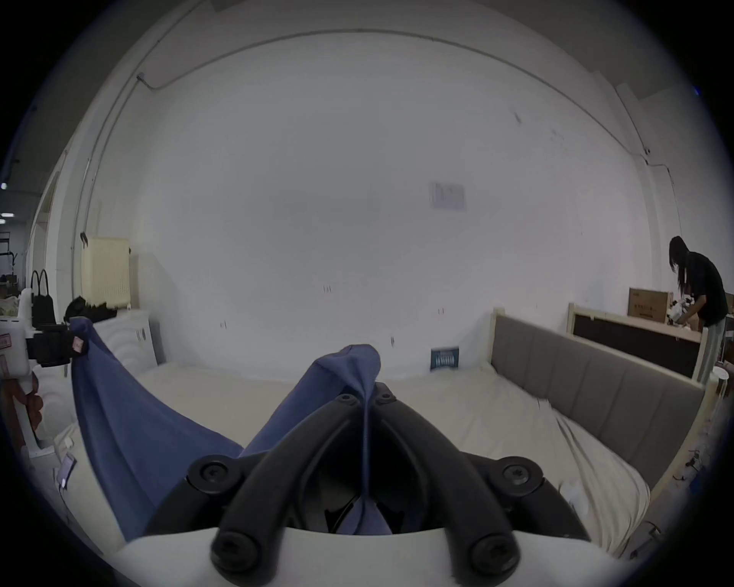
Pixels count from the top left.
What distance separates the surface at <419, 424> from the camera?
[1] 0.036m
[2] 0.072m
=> 2
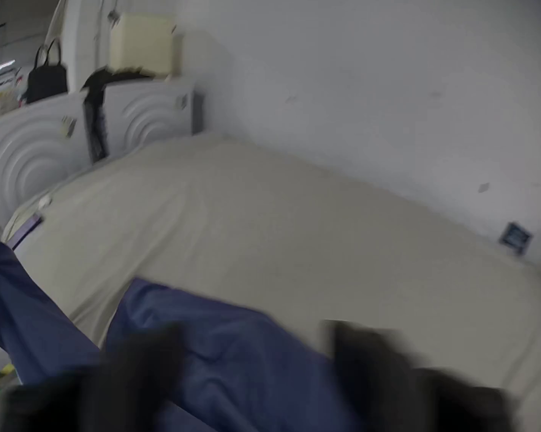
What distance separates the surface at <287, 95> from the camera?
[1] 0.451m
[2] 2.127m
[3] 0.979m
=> 3
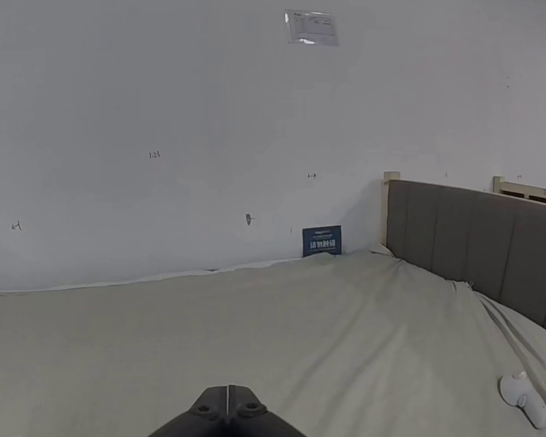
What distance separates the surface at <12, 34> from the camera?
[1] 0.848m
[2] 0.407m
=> 1
